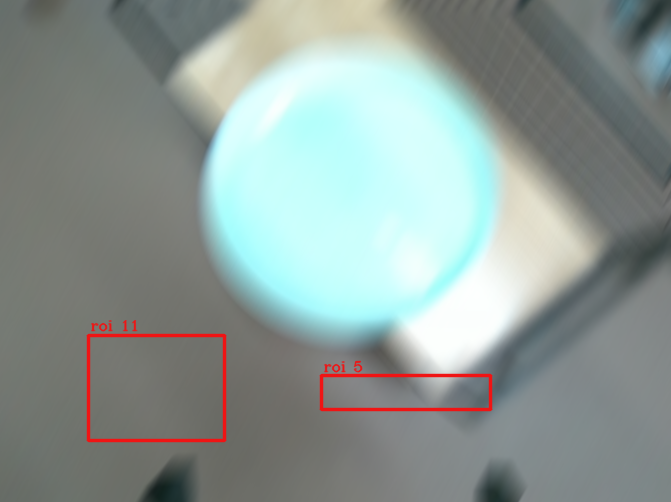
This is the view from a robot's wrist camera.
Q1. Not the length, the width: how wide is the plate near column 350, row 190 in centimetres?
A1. 18

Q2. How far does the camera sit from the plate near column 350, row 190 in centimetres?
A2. 33

